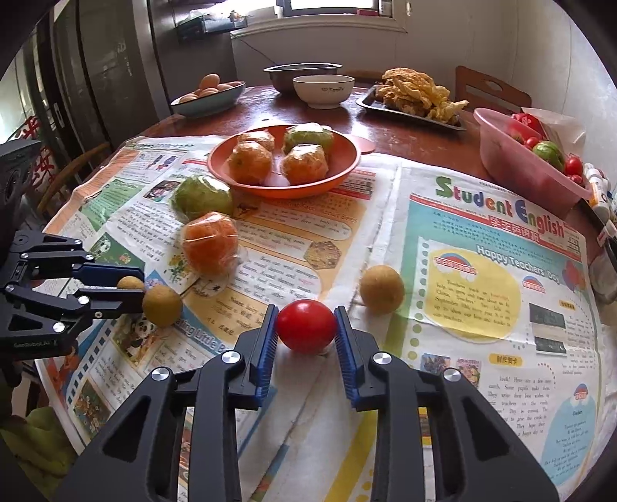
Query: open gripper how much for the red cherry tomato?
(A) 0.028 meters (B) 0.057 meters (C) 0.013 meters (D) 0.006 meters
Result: A
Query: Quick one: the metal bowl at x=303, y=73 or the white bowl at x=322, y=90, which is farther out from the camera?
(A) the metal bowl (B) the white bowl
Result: A
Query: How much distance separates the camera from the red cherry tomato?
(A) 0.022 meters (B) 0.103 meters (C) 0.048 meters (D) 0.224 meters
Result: B
